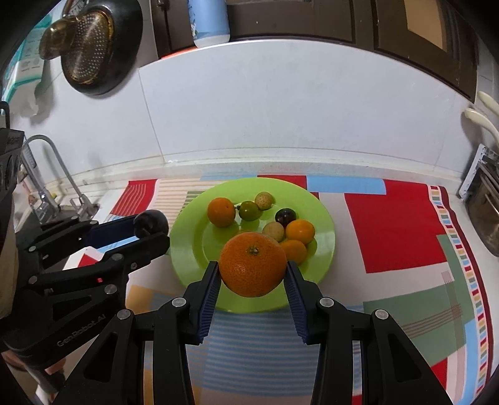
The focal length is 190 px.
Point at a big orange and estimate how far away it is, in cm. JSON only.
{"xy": [252, 262], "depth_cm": 10.2}
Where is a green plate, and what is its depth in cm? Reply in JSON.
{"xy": [196, 241], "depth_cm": 25.0}
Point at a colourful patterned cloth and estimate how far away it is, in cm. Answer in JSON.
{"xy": [404, 258], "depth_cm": 20.5}
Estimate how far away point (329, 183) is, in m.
0.311
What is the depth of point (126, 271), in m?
0.091
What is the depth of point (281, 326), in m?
0.173
